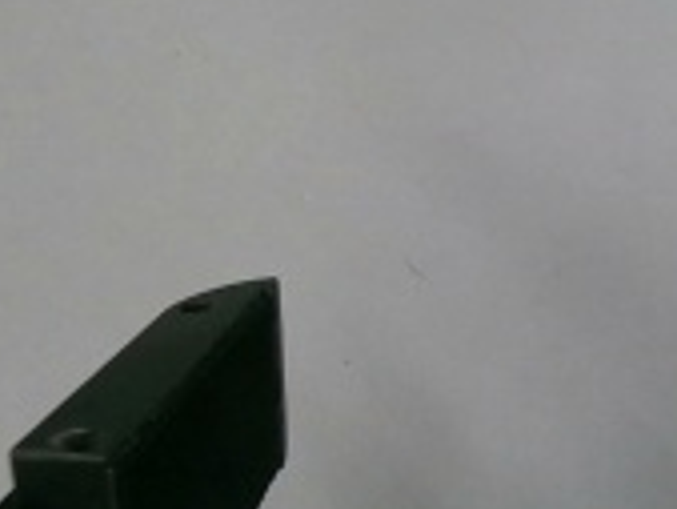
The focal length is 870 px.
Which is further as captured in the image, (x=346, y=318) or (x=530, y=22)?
(x=530, y=22)

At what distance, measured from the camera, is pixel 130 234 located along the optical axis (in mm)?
175

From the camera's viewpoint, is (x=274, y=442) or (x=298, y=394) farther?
(x=298, y=394)

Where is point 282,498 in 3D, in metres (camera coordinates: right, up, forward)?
(-0.008, -0.037, 0.136)

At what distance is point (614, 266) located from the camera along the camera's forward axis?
0.147 m

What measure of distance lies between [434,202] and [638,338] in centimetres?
4.7

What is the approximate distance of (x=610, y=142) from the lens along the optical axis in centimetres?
16.4

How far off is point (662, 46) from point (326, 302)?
0.296ft

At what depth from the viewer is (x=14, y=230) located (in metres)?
0.182

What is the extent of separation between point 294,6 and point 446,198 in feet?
0.232

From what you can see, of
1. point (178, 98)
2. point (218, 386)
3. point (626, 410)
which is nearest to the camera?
point (218, 386)

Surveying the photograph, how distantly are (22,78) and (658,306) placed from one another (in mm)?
148

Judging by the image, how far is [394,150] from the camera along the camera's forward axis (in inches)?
6.84

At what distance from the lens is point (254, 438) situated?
0.091 metres

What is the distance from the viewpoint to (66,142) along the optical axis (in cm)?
19.4

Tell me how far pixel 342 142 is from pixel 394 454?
0.069 metres

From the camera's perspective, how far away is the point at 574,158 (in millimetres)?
163

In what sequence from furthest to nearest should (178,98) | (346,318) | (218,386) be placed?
1. (178,98)
2. (346,318)
3. (218,386)

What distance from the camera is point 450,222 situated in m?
0.160

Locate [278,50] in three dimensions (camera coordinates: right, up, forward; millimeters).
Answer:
(-12, 45, 199)

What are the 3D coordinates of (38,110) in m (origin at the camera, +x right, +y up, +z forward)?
(-0.062, 0.031, 0.202)

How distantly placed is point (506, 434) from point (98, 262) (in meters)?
0.084

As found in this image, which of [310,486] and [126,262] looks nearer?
[310,486]
